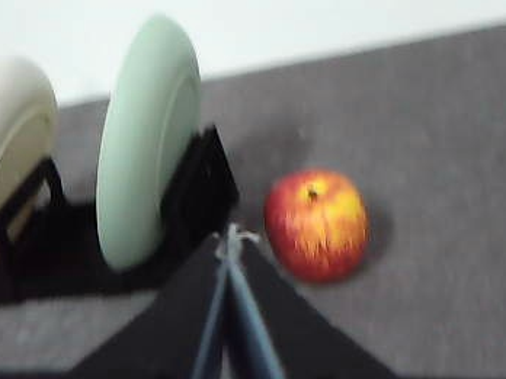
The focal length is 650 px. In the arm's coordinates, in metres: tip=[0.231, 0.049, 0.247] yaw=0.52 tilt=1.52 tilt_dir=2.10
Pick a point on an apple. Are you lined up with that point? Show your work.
Apple: at (316, 225)
Where the gripper would land if lowered straight down: below the picture
Offset right in the picture ≈ 0.012 m
Offset up in the picture ≈ 0.249 m
Picture right, in the arm's axes = (cos(yaw), sin(yaw)) = (cos(0.52), sin(0.52)) = (0.868, 0.497)
Picture up, in the arm's axes = (-sin(yaw), cos(yaw)) = (-0.497, 0.868)
Move = offset right × picture right + offset up × picture up = 0.012 × (0.868, 0.497) + 0.249 × (-0.497, 0.868) = (-0.113, 0.222) m
Goal = tip + move = (0.231, 0.049) + (-0.113, 0.222) = (0.118, 0.271) m
Distance to move = √((-0.113)² + 0.222²) = 0.249 m
Lined up (within 0.02 m)? 0.249 ≥ 0.02, so no
